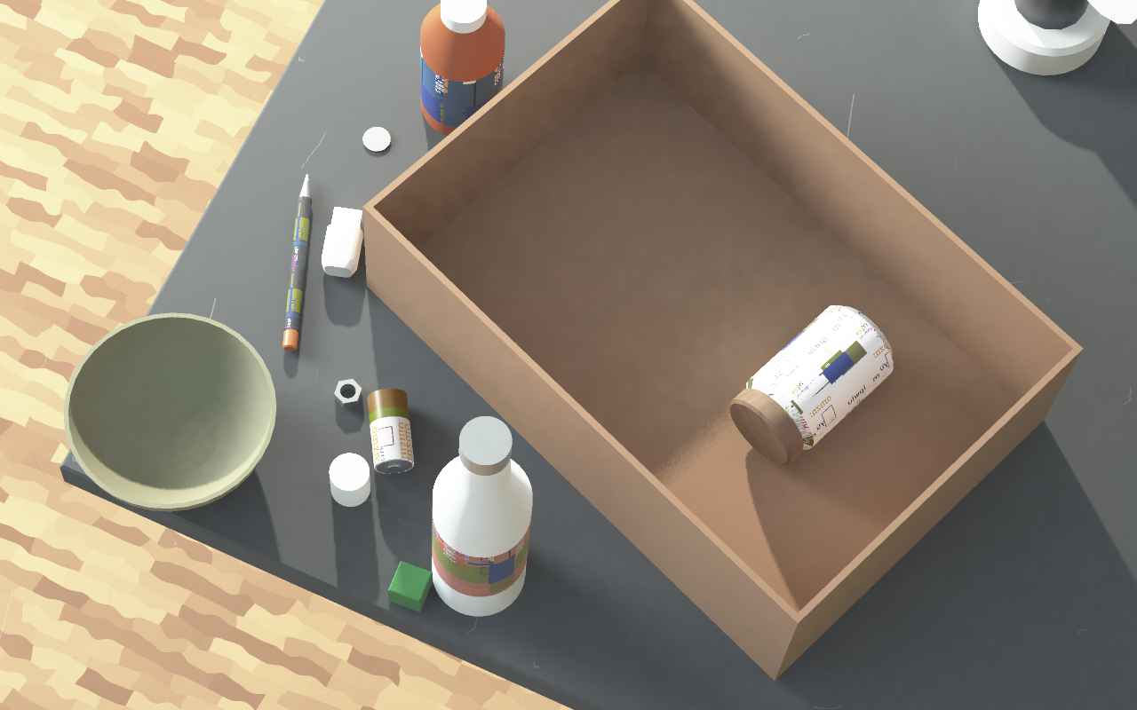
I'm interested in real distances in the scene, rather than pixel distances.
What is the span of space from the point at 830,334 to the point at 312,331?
0.344 metres

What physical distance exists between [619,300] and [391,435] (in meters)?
0.187

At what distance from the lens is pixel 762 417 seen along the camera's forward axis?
1751mm

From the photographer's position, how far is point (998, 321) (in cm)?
176.6

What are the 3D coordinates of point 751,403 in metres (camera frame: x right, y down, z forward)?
(0.117, 0.031, 1.757)

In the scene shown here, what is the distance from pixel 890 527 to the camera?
166.1 cm

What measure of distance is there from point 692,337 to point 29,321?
3.723 ft

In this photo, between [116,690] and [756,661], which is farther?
[116,690]

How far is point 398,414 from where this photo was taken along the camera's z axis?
1778mm

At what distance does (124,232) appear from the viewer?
282.1cm

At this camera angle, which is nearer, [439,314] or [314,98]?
[439,314]

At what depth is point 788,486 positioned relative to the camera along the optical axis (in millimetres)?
1793

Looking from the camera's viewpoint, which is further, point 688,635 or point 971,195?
point 971,195

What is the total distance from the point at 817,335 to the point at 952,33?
290mm

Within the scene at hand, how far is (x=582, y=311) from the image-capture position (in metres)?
1.836

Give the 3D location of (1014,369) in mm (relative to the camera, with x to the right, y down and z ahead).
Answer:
(292, 10, 1795)

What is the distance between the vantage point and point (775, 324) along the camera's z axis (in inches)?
72.41

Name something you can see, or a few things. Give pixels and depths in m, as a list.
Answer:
- bottle (481, 522): 1.610 m
